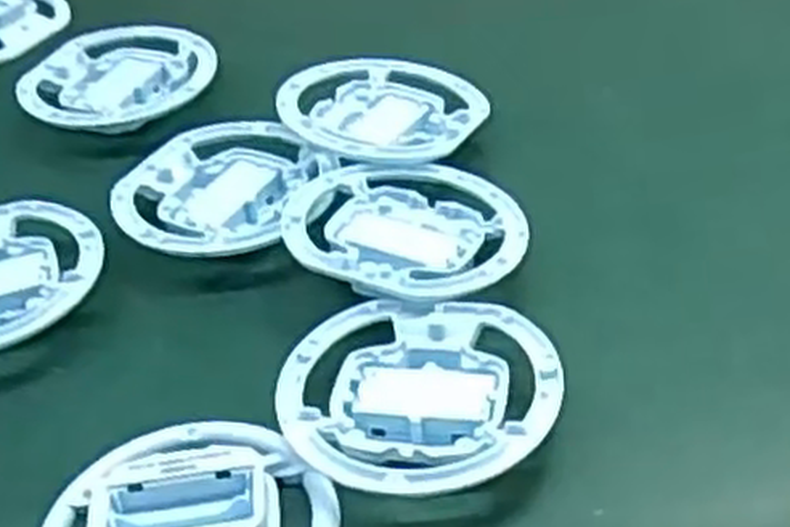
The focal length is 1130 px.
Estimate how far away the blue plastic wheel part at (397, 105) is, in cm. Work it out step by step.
Opposite edges: (276, 110), (491, 110)
Actual span ≈ 10.9 cm
Apparent span = 491 - 276 = 215 px
Depth = focal length · actual span / apparent span = 1130 · 10.9 / 215 = 57.3 cm
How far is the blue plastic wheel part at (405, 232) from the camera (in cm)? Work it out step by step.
Opposite edges: (280, 232), (529, 232)
Actual span ≈ 11.0 cm
Apparent span = 529 - 280 = 249 px
Depth = focal length · actual span / apparent span = 1130 · 11.0 / 249 = 49.9 cm
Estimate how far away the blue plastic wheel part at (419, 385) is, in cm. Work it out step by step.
Opposite edges: (274, 393), (565, 393)
Actual span ≈ 11.1 cm
Apparent span = 565 - 274 = 291 px
Depth = focal length · actual span / apparent span = 1130 · 11.1 / 291 = 43.1 cm
